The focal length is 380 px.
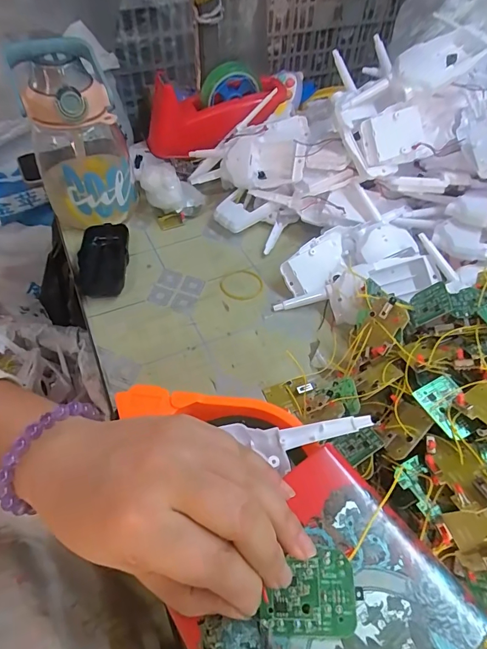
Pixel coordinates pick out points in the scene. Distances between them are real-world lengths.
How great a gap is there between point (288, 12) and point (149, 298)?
1.061 metres

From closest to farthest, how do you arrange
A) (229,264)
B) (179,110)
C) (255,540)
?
(255,540), (229,264), (179,110)

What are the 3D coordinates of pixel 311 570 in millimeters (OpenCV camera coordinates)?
(31, 112, 175)

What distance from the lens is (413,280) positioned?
1.307 feet

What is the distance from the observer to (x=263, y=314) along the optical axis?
1.359ft

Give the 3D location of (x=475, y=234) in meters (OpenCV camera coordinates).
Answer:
(0.235, -0.091, 0.391)

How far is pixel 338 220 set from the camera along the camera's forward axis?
0.455m

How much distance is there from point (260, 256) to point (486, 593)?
0.366 m

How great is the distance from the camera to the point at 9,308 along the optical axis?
902 mm

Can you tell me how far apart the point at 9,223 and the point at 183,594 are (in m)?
0.705

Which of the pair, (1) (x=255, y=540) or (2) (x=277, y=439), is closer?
(1) (x=255, y=540)

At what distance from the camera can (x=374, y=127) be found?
0.421 metres

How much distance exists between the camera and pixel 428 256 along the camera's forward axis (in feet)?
1.285

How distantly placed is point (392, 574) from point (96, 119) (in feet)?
1.562

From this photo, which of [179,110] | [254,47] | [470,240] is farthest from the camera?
[254,47]

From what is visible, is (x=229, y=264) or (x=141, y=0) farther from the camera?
(x=141, y=0)

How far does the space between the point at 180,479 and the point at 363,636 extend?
109mm

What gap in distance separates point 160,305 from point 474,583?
349 millimetres

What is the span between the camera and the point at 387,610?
0.176 meters

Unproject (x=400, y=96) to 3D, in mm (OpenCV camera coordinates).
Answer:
(172, -249, 419)

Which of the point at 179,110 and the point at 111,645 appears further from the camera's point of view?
the point at 179,110

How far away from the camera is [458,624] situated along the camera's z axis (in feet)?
0.568

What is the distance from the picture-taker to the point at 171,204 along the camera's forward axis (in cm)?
49.2
